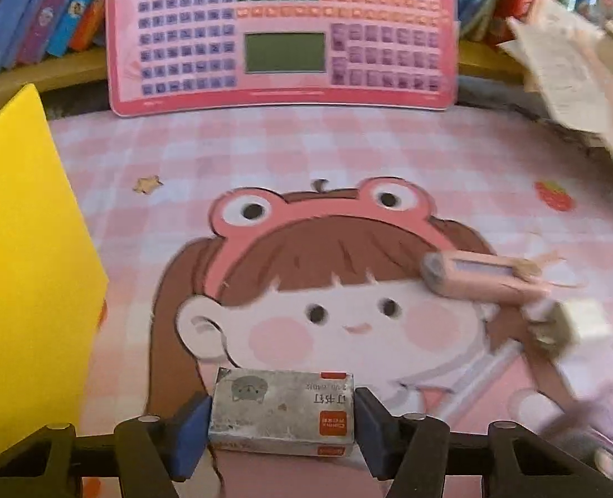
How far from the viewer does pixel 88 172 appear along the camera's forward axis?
0.28 m

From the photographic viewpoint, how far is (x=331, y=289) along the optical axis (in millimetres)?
209

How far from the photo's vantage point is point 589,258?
241mm

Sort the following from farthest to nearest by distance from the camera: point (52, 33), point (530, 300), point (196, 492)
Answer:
1. point (52, 33)
2. point (530, 300)
3. point (196, 492)

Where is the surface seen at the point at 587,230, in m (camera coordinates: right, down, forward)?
(0.210, -0.020, 0.262)

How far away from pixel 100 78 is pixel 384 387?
37.4 centimetres

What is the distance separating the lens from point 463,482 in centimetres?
14.1

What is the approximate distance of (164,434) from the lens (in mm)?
94

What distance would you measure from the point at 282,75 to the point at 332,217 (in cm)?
16.4

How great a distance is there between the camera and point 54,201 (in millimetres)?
148

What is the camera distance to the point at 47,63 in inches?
14.68

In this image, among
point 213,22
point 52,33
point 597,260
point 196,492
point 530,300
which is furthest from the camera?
point 52,33

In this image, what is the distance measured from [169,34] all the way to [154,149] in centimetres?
11.1

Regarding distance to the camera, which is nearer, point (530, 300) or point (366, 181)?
point (530, 300)

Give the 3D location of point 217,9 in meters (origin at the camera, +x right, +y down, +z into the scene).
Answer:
(-0.073, -0.209, 0.311)

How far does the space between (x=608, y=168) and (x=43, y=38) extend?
2.007 ft

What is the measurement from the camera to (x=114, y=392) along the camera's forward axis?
163mm

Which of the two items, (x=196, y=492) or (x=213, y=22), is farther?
(x=213, y=22)

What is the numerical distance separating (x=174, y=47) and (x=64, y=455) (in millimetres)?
337

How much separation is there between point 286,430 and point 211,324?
0.253ft

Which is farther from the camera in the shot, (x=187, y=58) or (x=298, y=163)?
(x=187, y=58)

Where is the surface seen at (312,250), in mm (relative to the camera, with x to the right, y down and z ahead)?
(3, 1, 229)

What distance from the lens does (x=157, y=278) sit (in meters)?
0.21
